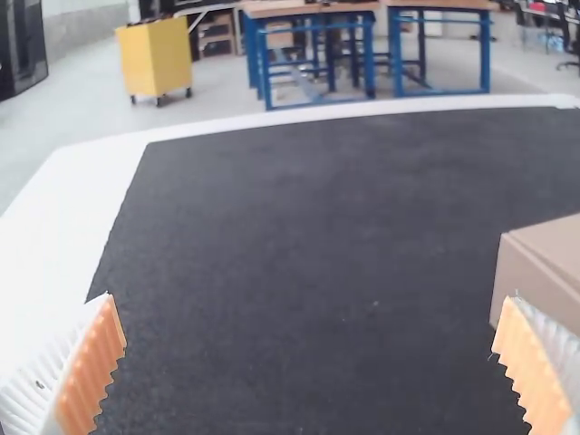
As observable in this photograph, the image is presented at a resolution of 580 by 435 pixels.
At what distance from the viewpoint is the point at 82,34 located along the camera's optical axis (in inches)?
235.77

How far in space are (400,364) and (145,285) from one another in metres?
0.276

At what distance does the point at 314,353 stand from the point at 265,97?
2.739 meters

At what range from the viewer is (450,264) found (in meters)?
0.496

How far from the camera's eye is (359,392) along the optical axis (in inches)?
13.85

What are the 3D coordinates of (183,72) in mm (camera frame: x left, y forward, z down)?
(1156, 4167, -1383)

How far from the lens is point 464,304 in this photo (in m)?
0.436

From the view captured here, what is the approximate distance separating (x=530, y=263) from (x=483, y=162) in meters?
0.440

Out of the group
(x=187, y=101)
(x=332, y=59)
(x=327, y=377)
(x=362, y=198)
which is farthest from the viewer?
(x=187, y=101)

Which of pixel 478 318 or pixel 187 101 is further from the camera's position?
pixel 187 101

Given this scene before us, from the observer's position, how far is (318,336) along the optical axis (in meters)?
0.413

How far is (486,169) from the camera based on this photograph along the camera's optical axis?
71.7cm

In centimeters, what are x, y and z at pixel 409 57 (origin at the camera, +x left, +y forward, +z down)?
(-92.1, 445.9, -161.0)

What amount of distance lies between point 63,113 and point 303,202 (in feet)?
14.983

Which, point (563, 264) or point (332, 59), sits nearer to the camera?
point (563, 264)

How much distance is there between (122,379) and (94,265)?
21.1 centimetres

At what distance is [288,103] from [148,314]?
9.922 ft

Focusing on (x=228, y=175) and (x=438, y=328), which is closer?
(x=438, y=328)

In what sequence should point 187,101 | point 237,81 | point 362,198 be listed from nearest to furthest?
1. point 362,198
2. point 187,101
3. point 237,81

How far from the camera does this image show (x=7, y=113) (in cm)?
488.5

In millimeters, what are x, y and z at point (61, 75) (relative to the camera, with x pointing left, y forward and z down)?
(3922, 6531, -2352)

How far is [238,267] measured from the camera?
517mm

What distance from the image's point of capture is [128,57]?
402.6 centimetres
